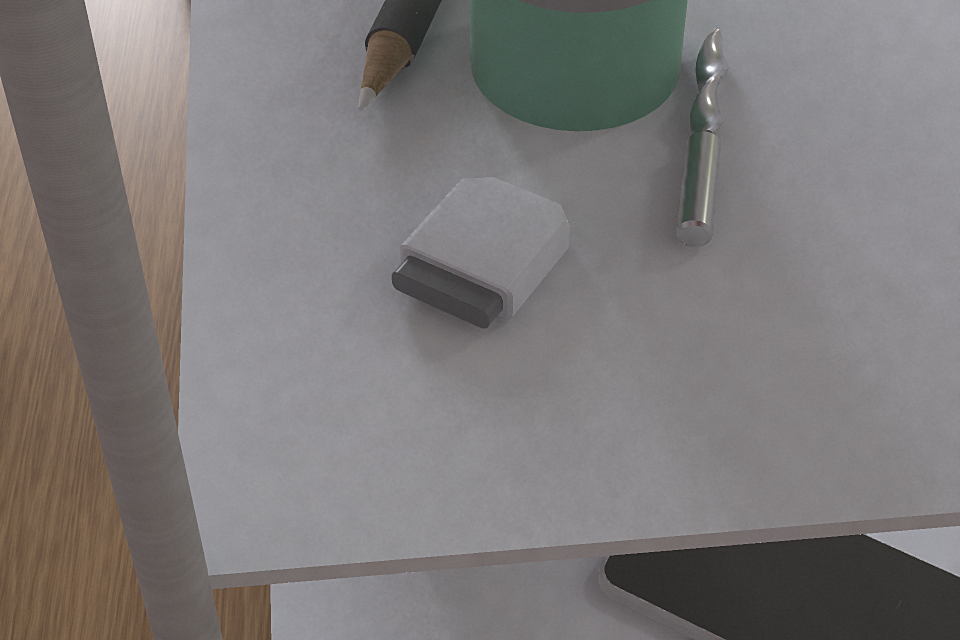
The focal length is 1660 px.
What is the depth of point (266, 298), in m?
0.414
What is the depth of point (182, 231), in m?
0.785
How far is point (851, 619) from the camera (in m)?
0.623
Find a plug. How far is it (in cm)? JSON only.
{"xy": [482, 250], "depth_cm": 41.0}
